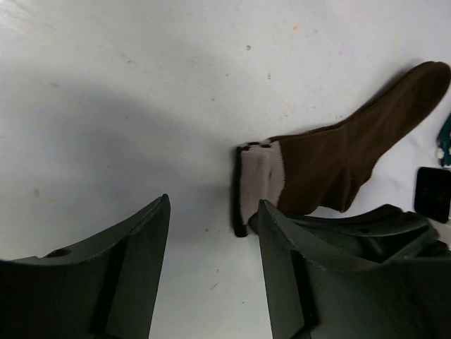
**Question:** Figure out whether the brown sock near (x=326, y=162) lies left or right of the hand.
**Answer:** Should be right.

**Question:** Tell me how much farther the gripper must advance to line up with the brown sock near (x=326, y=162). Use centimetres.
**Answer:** I'd say 9 cm.

